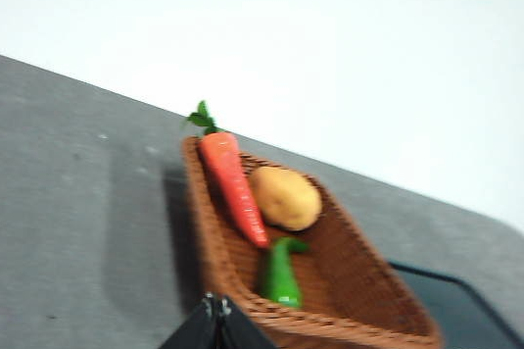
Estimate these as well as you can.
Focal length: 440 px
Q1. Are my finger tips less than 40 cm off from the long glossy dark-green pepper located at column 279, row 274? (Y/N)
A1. Y

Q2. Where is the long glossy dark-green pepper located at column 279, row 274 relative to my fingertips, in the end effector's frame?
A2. right: 5.1 cm, down: 9.9 cm and forward: 21.7 cm

